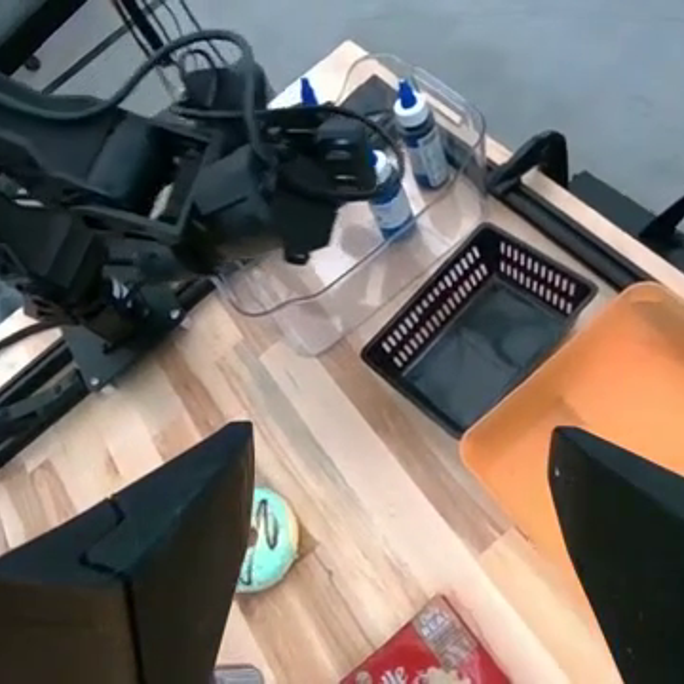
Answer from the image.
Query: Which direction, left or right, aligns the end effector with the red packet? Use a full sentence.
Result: In the photo, the red packet is found to the right of the gripper.
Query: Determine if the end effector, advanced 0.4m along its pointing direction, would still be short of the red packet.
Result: No.
